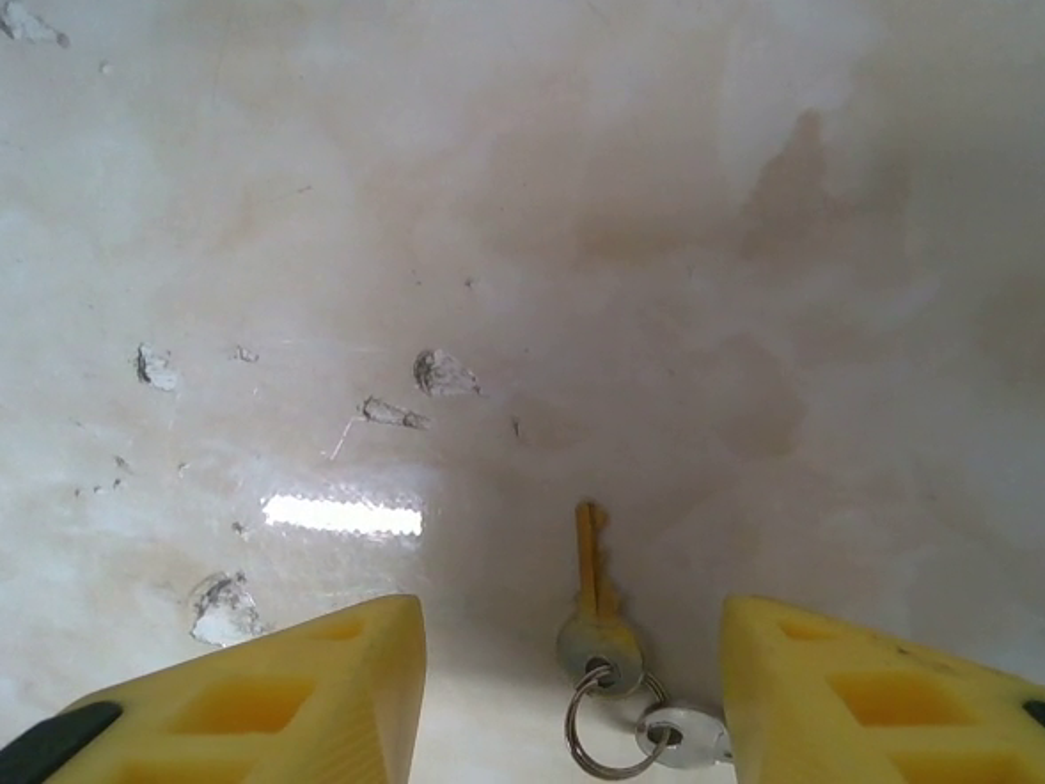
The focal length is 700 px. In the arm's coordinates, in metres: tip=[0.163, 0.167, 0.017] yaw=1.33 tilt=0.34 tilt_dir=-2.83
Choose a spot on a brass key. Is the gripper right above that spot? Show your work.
Brass key: pixel (591, 579)
Spot straight below the gripper: (585, 592)
Gap right in the picture ≈ 0.001 m
Gap up in the picture ≈ 0.002 m
Picture right, in the arm's axes = (cos(yaw), sin(yaw)) = (cos(1.33), sin(1.33)) = (0.238, 0.971)
Picture up, in the arm's axes = (-sin(yaw), cos(yaw)) = (-0.971, 0.238)
Move = gap right * picture right + gap up * picture up = 0.001 * (0.238, 0.971) + 0.002 * (-0.971, 0.238) = (-0.002, 0.001) m
Target = tip + move = (0.163, 0.167) + (-0.002, 0.001) = (0.161, 0.168) m
Length of the move = sqrt((-0.002)^2 + 0.001^2) = 0.002 m
Lined up (within 0.02 m)? 0.002 < 0.02, so yes
